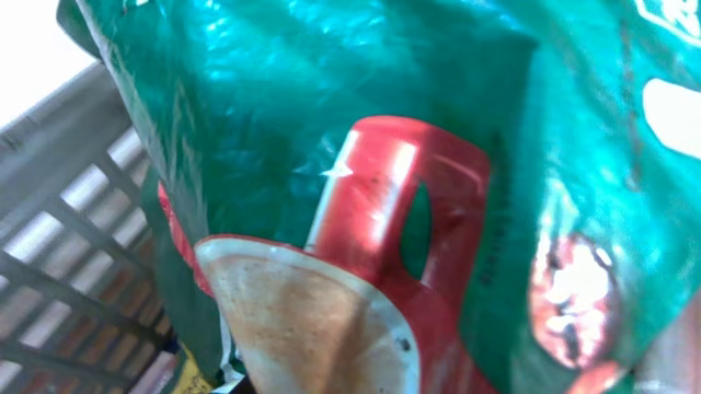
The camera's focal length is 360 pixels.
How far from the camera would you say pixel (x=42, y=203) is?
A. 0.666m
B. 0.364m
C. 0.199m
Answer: C. 0.199m
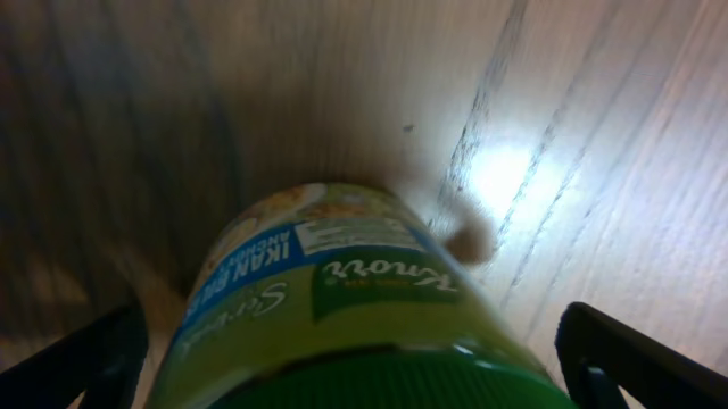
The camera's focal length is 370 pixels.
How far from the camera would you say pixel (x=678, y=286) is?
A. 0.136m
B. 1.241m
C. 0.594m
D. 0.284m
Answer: A. 0.136m
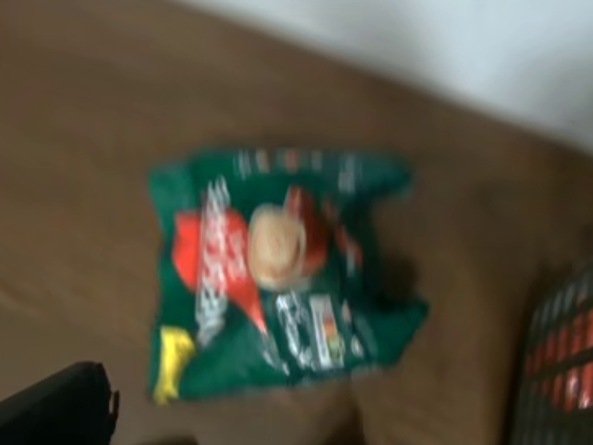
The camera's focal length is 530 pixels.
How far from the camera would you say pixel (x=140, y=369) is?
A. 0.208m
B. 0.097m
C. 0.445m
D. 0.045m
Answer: C. 0.445m
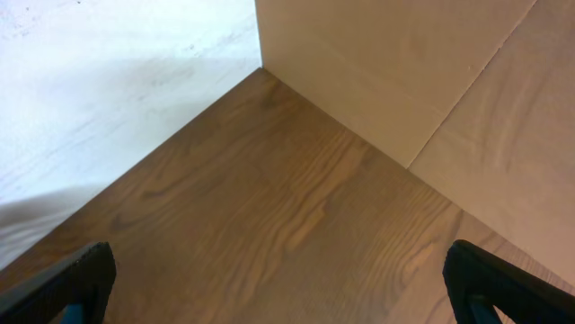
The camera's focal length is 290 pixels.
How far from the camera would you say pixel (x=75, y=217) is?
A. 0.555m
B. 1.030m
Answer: A. 0.555m
